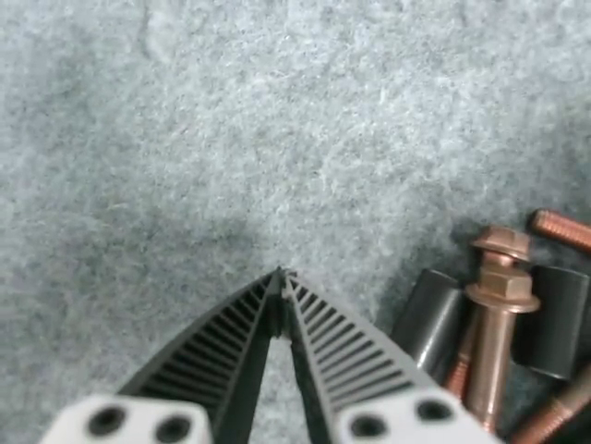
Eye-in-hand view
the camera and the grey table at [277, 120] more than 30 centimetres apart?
Nope
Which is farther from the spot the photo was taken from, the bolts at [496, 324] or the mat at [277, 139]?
The mat
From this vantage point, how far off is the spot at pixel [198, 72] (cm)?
16.9 centimetres
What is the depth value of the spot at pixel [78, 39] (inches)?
6.9 inches
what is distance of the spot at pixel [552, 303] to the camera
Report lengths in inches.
5.2 inches
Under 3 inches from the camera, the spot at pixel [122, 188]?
Nope
